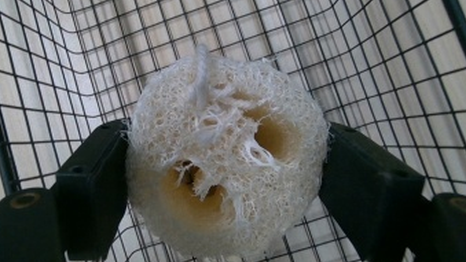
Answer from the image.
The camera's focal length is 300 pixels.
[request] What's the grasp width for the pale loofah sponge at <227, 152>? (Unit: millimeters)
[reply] It's about 50 mm across.
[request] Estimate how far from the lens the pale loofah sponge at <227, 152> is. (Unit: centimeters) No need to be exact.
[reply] Somewhere near 7 cm.
